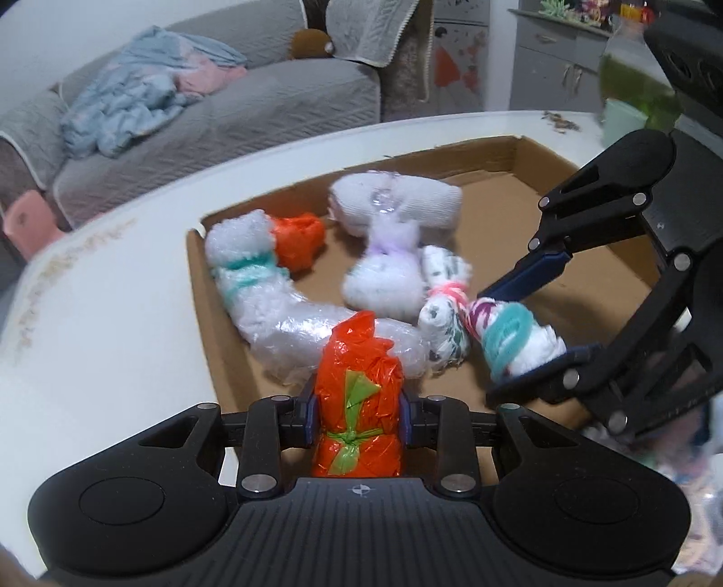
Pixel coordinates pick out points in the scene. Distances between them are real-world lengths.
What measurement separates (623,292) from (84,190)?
1202 millimetres

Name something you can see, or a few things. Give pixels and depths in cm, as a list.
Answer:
- cardboard box (545, 169): 27.1 cm
- white worktop (113, 307): 23.6 cm
- blue cloth (131, 104): 73.6 cm
- grey sofa (235, 108): 83.4 cm

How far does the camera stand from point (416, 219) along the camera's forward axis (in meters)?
0.207

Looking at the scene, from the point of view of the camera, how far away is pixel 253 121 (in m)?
0.857

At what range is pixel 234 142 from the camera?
2.838ft

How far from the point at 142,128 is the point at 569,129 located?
1.067 m

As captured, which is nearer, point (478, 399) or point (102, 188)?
point (478, 399)

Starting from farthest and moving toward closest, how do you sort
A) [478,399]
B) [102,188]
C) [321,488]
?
1. [102,188]
2. [478,399]
3. [321,488]

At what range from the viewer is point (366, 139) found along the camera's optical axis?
386 millimetres

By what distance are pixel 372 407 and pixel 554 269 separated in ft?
0.384

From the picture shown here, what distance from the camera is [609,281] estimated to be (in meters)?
0.214

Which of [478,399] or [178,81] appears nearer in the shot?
[478,399]

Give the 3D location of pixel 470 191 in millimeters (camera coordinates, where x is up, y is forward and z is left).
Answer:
(106, 293, -100)

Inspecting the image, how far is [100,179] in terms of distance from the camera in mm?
718

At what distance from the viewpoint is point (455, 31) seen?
3.502 ft

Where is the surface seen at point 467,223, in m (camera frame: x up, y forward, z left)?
(0.066, 0.261, -0.085)

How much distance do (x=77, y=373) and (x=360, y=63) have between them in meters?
1.128

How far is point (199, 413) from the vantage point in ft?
0.278
